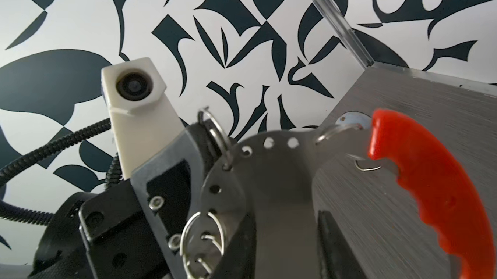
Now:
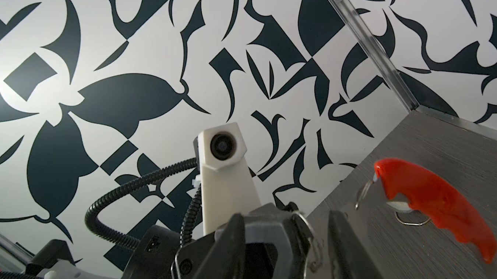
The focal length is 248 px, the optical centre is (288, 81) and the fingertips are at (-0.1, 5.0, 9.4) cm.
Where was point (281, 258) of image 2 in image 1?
[193, 172]
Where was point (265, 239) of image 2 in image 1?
[177, 158]
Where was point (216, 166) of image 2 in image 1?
[127, 108]
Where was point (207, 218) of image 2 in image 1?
[125, 168]
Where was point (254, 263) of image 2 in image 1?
[173, 196]
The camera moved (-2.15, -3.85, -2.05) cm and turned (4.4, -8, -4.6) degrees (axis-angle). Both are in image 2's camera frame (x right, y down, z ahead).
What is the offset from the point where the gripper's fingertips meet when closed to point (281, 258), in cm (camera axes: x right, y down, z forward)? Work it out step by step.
In image 1: (193, 172)
Lens distortion: small, but non-square pixels can throw off triangulation
Depth by eye ≈ 11.9 cm
Right of the camera ≈ -0.3 cm
Down from the camera ≈ 8.0 cm
Offset = (right, down, depth) − fingertips = (-0.3, 8.0, 11.9) − (-0.1, 5.0, 9.4) = (-0.2, 3.0, 2.5) cm
Would closing now pinch that exact spot? no
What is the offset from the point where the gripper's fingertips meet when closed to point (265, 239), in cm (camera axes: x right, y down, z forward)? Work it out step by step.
In image 1: (177, 158)
Lens distortion: small, but non-square pixels can throw off triangulation
Depth by eye ≈ 13.0 cm
Right of the camera ≈ -1.2 cm
Down from the camera ≈ 7.8 cm
Offset = (right, down, depth) − fingertips = (-1.2, 7.8, 13.0) − (-0.1, 5.0, 9.4) = (-1.1, 2.8, 3.6) cm
Would closing now pinch that exact spot? no
